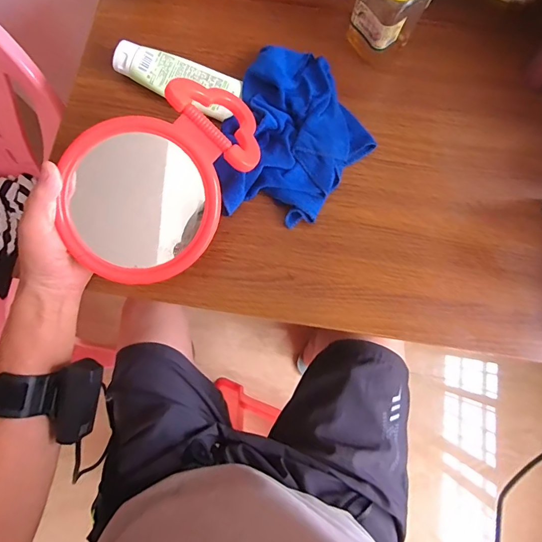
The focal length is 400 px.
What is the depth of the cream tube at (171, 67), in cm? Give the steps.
Opposite edges: (115, 48), (238, 97)
Real size ≈ 15.3 cm
Size in pixels = √((238 − 115)² + (97 − 48)²) = 132 px
Depth = focal length × real size ÷ size in pixels = 400 × 15.3 ÷ 132 = 46.4 cm
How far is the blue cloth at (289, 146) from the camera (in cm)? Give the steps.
Opposite edges: (290, 49), (290, 229)
Real size ≈ 20.0 cm
Size in pixels = 229 − 49 = 180 px
Depth = focal length × real size ÷ size in pixels = 400 × 20.0 ÷ 180 = 44.4 cm
